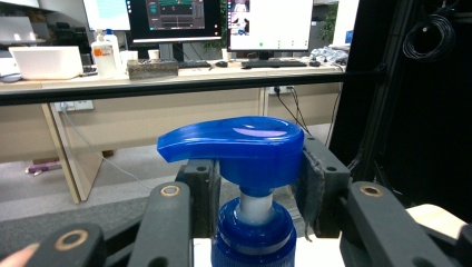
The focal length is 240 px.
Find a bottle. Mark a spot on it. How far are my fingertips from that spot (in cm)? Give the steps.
Where the fingertips would meet: at (256, 149), depth: about 11.4 cm
Bottle: at (102, 47), depth: about 119.0 cm
Ahead = object depth - fingertip depth = 119.0 - 11.4 = 107.6 cm
Right of the fingertips: about -66.8 cm
Down from the fingertips: about -43.7 cm
Total distance = sqrt(ahead^2 + right^2 + down^2) = sqrt(107.6^2 + (-66.8)^2 + (-43.7)^2) = 134.0 cm
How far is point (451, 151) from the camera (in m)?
1.039
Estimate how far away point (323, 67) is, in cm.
156.6
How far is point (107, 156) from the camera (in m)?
1.982
